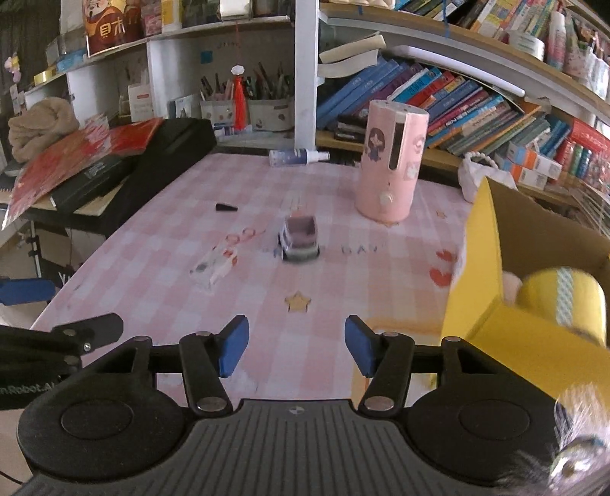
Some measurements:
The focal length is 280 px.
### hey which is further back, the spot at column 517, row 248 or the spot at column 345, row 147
spot at column 345, row 147

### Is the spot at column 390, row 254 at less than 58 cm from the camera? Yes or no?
Yes

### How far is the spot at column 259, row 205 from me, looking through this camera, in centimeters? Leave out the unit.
42.5

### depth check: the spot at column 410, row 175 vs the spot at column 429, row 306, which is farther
spot at column 410, row 175

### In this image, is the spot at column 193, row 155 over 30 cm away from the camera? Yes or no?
Yes

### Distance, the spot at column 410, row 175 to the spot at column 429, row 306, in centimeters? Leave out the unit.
17.8

